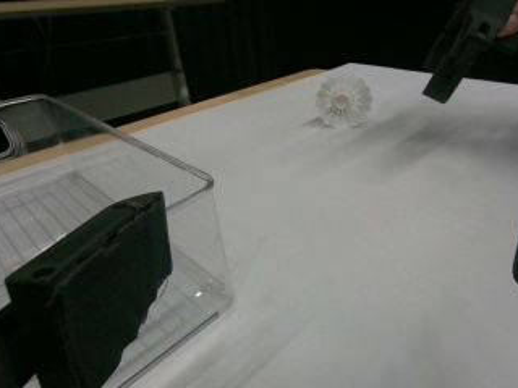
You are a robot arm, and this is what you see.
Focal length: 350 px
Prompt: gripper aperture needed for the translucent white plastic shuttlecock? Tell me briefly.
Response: The estimated width of the translucent white plastic shuttlecock is 6.4 cm.

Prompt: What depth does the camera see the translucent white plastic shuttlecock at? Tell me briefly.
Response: The range from the camera to the translucent white plastic shuttlecock is 41.7 cm.

